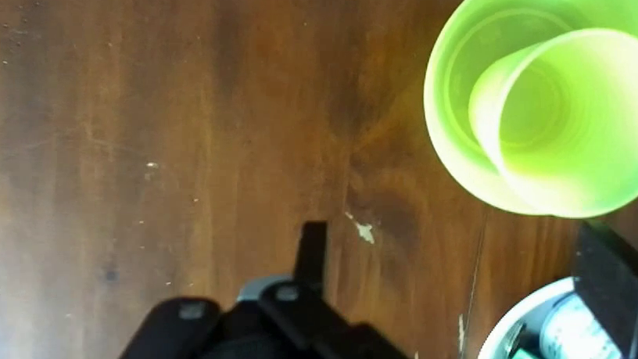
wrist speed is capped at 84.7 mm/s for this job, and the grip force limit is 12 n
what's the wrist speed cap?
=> 84.7 mm/s
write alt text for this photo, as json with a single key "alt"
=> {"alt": "a lime green cup sitting in a matching bowl on a scuffed wooden table, with a black gripper at the bottom edge"}
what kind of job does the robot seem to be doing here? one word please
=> tidying
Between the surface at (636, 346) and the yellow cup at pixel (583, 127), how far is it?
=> distance from the yellow cup at pixel (583, 127) to the surface at (636, 346) is roughly 195 mm
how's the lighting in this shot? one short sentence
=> it's bright on the right, where the green plastic looks washed out.
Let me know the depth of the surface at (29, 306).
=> As far as I can tell, the surface at (29, 306) is 344 mm from the camera.
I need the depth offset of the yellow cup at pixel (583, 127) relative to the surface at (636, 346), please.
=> Compared with the surface at (636, 346), the yellow cup at pixel (583, 127) is farther from the lens by 170 mm.
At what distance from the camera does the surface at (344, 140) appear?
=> The depth of the surface at (344, 140) is 321 mm.
